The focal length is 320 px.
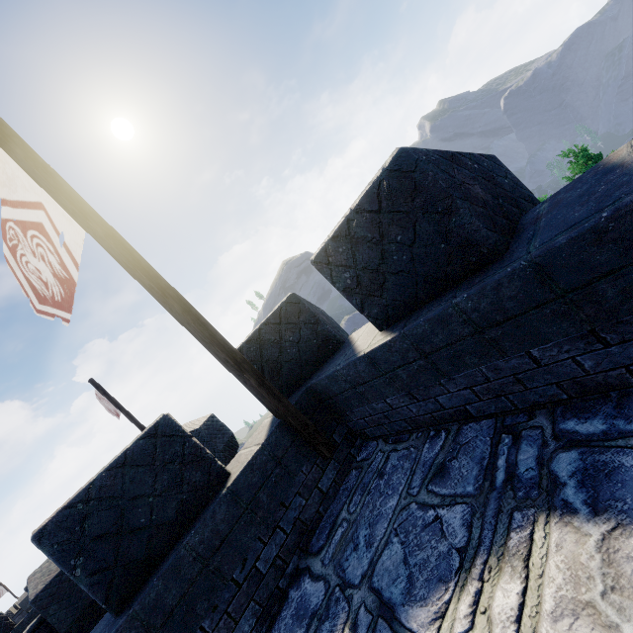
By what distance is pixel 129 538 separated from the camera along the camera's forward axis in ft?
9.30

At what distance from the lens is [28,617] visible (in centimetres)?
1469

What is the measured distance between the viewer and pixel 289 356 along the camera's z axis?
13.9 ft

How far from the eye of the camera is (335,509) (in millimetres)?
3330

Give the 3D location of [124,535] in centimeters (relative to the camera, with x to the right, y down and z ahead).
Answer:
(-172, 196, 283)

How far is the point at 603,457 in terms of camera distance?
1700mm

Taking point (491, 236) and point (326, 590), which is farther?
point (326, 590)

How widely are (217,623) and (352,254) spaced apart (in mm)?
3315

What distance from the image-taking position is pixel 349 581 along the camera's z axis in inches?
95.5

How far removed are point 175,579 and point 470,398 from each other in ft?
9.44

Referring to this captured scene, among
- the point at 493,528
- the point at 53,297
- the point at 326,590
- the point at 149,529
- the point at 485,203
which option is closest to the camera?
the point at 493,528

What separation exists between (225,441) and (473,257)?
40.3 feet

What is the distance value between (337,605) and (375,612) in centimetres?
42

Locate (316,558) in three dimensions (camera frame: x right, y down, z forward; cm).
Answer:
(0, 226, 296)

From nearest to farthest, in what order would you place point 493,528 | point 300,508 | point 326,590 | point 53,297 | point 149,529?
point 493,528
point 326,590
point 149,529
point 300,508
point 53,297

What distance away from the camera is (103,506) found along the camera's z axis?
285 cm

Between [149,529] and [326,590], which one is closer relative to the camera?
[326,590]

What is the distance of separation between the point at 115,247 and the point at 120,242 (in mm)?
96

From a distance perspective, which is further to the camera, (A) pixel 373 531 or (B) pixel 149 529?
(B) pixel 149 529

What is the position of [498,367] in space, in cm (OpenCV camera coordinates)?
(129, 36, 224)

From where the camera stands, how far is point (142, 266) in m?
3.55

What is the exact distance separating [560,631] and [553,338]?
4.52 ft

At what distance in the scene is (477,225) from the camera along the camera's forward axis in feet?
6.74
